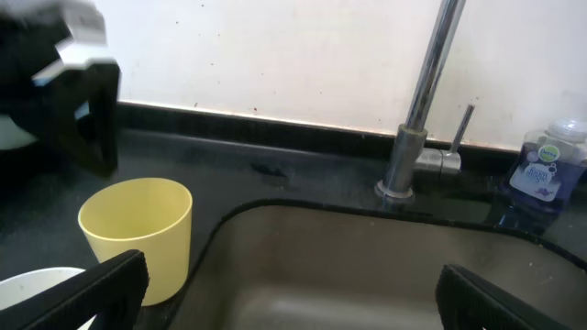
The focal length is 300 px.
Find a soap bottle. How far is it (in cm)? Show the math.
Location: (548, 168)
Edge pixels: (529, 207), (571, 119)
Size in pixels = sqrt((571 - 529)^2 + (207 - 119)^2) = 98 px
Actual size: about 12.7 cm
Distance from the camera = focal length * actual size / size in pixels = 300 * 12.7 / 98 = 38.9 cm
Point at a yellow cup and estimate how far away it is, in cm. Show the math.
Location: (135, 215)
Edge pixels: (120, 182), (177, 291)
Size in pixels = sqrt((177 - 120)^2 + (291 - 182)^2) = 123 px
Actual size: about 10.2 cm
Distance from the camera = focal length * actual size / size in pixels = 300 * 10.2 / 123 = 24.9 cm
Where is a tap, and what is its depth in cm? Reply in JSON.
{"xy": [413, 157], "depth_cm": 38.7}
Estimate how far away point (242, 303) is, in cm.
43.2
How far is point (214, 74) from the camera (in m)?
0.476
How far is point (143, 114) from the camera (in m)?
0.496
